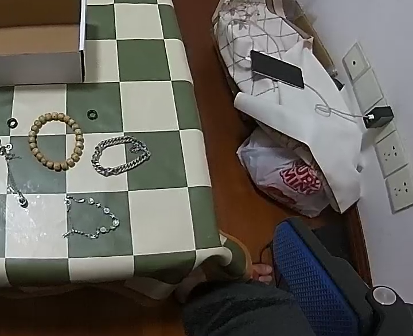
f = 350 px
camera proximity pixel x=273, y=145 vs pixel x=179, y=127 - Pixel x=179, y=127.
the phone @ x=278, y=70 depth value - 880 mm.
depth at pixel x=80, y=69 - 433 mm.
